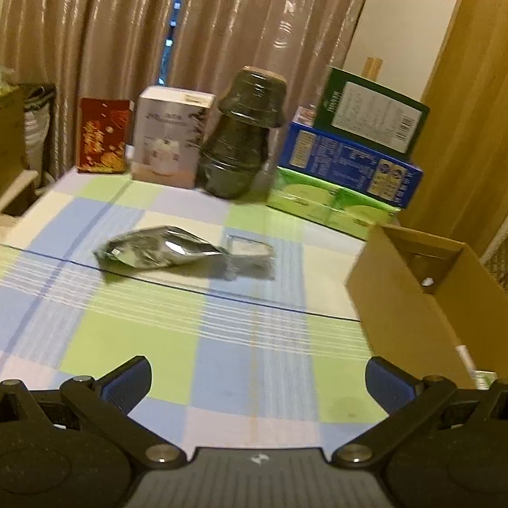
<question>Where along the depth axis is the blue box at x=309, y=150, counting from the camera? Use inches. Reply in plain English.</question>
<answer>22.9 inches from the camera.</answer>
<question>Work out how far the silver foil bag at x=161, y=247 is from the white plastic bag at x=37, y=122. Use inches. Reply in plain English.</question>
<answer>Around 50.8 inches.</answer>
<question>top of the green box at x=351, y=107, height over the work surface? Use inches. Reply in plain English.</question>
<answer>It reaches 11.8 inches.</answer>
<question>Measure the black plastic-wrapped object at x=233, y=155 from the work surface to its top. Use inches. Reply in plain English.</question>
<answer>It's 10.0 inches tall.</answer>
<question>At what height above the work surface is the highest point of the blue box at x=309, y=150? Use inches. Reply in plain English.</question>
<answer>It reaches 7.0 inches.</answer>
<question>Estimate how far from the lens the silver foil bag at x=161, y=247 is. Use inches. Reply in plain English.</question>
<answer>Close to 17.0 inches.</answer>
